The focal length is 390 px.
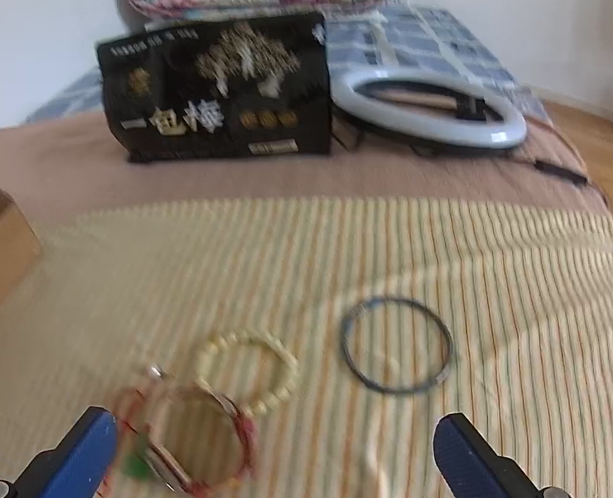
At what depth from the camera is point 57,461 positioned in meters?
0.064

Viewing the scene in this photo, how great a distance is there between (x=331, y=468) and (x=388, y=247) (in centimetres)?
16.7

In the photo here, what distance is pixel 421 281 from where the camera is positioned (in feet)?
0.876

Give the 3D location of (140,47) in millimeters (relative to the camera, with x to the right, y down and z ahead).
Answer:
(-160, -210, 330)

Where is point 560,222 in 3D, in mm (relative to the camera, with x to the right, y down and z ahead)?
(240, -32, 310)

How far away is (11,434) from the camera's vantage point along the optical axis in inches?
7.23

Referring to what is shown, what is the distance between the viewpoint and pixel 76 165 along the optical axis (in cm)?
42.6

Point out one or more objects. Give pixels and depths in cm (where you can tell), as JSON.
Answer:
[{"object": "cream bead bracelet", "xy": [250, 371]}, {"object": "thin dark ring", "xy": [399, 346]}, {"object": "black printed bag", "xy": [218, 93], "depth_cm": 35.7}, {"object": "white ring light", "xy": [427, 112]}]

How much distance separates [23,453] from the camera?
17.6 centimetres

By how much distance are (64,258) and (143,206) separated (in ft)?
0.289

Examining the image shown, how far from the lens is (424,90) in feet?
1.715

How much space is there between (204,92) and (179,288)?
20.5 cm

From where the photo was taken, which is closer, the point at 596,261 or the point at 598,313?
the point at 598,313

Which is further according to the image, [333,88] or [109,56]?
[333,88]

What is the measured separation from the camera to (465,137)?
366 mm

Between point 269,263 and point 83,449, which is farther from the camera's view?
point 269,263

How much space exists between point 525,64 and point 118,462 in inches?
71.79

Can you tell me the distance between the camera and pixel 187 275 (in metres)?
0.279
